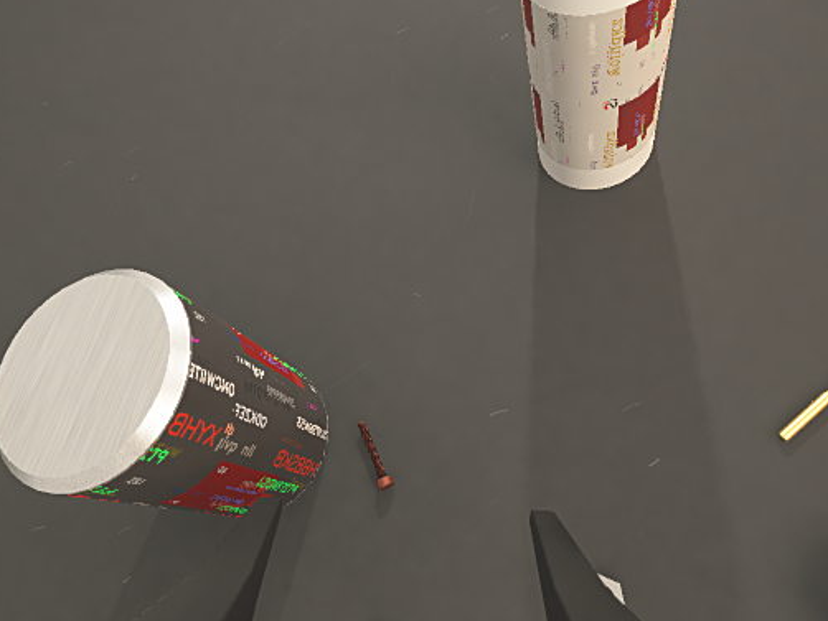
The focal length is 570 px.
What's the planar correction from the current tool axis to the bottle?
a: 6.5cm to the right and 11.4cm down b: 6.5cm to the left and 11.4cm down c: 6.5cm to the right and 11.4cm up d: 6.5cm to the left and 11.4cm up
c

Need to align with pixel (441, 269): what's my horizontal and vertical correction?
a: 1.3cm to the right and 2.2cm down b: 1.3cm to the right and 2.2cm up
b

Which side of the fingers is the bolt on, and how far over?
1.6cm to the left.

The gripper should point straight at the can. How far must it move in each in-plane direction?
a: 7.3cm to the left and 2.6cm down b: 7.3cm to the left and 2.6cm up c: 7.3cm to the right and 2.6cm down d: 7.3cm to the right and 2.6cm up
b

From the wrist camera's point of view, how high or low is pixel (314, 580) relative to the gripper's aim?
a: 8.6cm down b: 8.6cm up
a

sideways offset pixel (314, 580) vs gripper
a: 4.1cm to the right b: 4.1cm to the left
b

